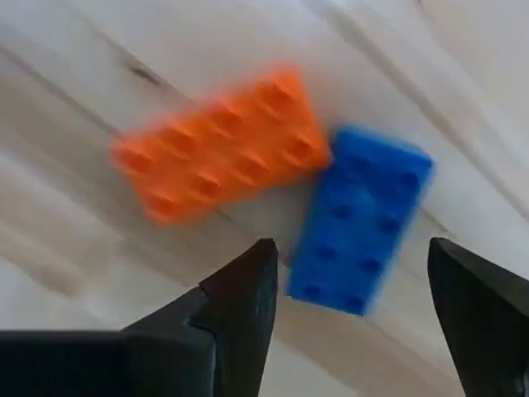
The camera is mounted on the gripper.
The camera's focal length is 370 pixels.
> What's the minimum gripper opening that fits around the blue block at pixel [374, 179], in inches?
1.2 inches
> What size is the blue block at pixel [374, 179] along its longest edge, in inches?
2.5 inches
